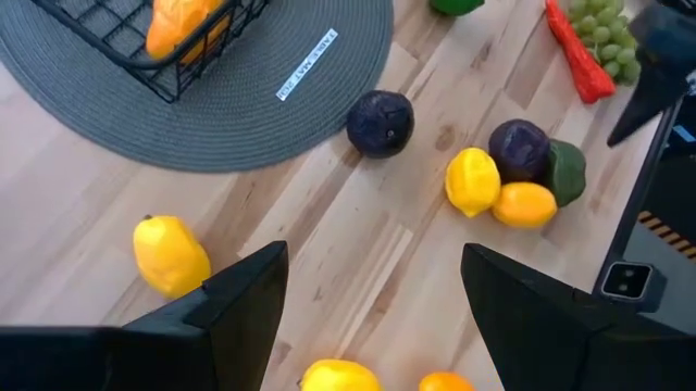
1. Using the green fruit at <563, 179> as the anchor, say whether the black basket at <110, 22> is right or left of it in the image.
left
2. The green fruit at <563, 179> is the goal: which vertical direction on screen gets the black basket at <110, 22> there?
down
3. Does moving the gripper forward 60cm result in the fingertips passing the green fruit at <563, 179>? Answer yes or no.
yes
